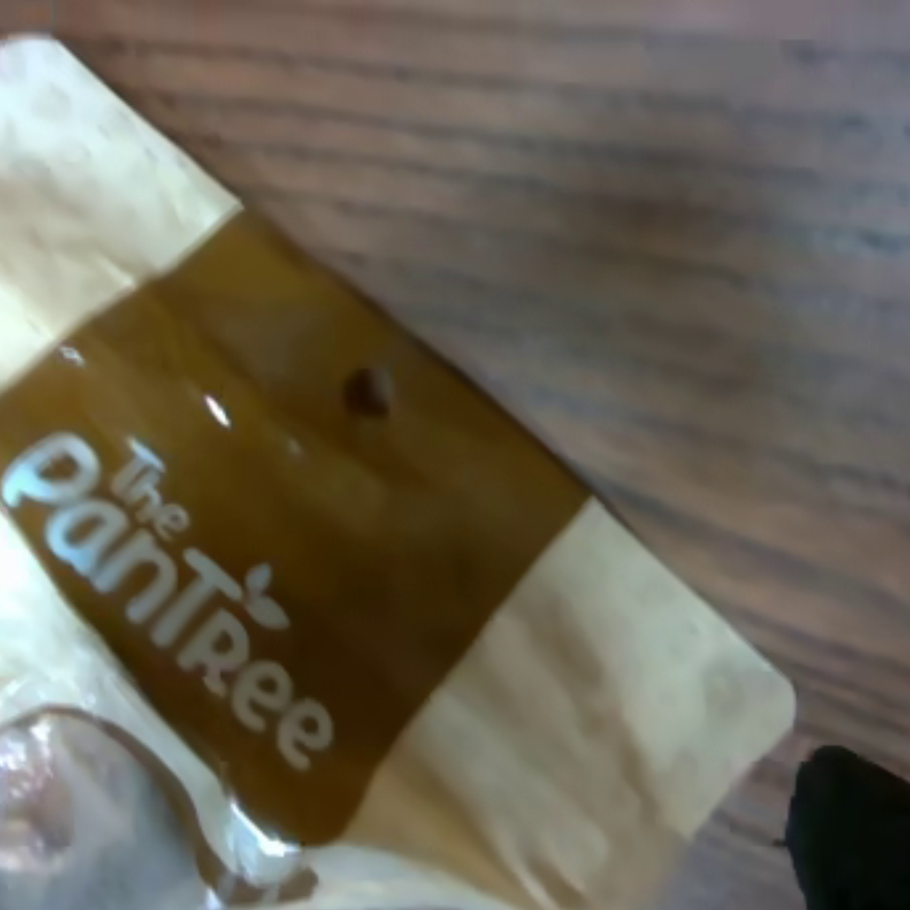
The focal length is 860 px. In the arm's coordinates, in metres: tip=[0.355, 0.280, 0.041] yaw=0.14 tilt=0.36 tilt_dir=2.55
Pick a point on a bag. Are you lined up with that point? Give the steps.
Bag: at (285, 582)
Going straight down, the gripper lands at: (445, 667)
Gap right in the picture ≈ -0.021 m
Gap up in the picture ≈ 0.014 m
Picture right, in the arm's axes = (cos(yaw), sin(yaw)) = (cos(0.14), sin(0.14)) = (0.990, 0.140)
Picture up, in the arm's axes = (-sin(yaw), cos(yaw)) = (-0.140, 0.990)
Move = gap right × picture right + gap up × picture up = -0.021 × (0.990, 0.140) + 0.014 × (-0.140, 0.990) = (-0.023, 0.011) m
Target = tip + move = (0.355, 0.280) + (-0.023, 0.011) = (0.332, 0.291) m
Distance to move = √((-0.023)² + 0.011²) = 0.025 m
Lined up (within 0.02 m)? 0.025 ≥ 0.02, so no
